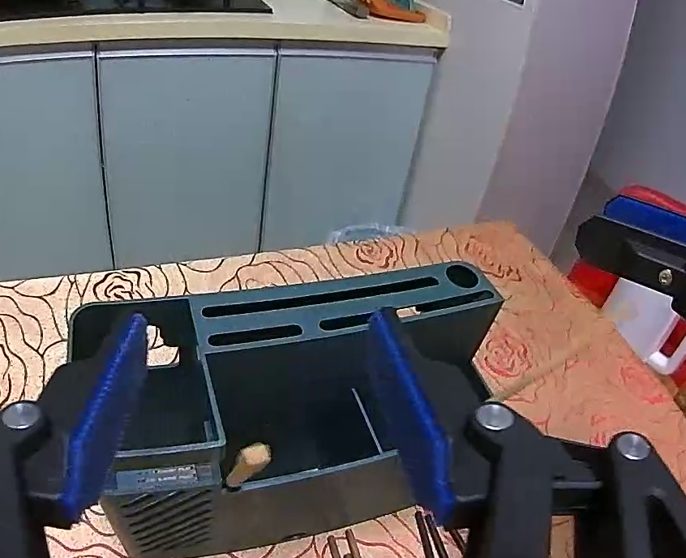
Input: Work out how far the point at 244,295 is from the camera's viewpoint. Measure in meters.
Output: 0.228m
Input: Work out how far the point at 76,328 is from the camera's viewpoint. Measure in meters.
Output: 0.195m
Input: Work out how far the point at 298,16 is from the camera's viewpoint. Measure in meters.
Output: 0.950m
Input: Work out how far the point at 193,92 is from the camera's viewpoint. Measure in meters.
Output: 0.917m
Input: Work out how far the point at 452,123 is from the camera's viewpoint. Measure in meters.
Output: 1.075m
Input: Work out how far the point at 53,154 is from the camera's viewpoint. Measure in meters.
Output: 0.891m
